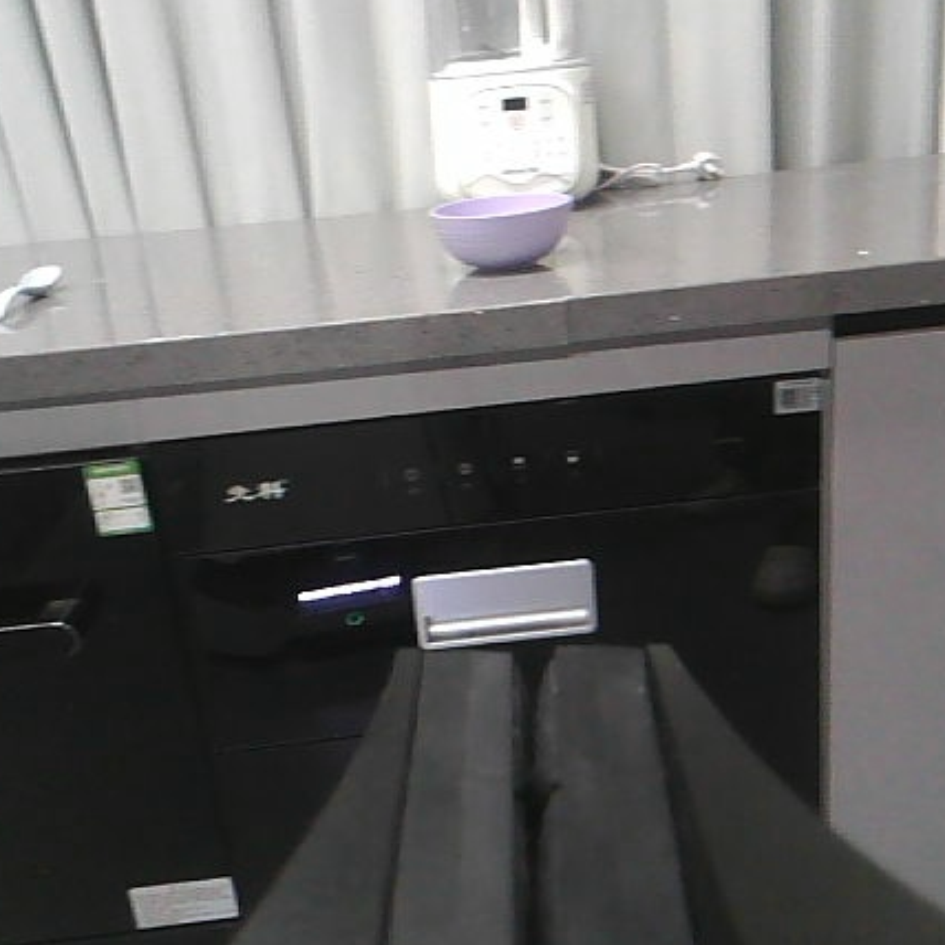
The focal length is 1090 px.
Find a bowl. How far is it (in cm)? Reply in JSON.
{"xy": [511, 230], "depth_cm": 99.1}
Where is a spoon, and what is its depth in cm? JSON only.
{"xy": [38, 279], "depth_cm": 112.0}
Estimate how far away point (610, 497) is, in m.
0.986
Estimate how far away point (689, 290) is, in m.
0.911
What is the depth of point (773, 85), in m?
1.496
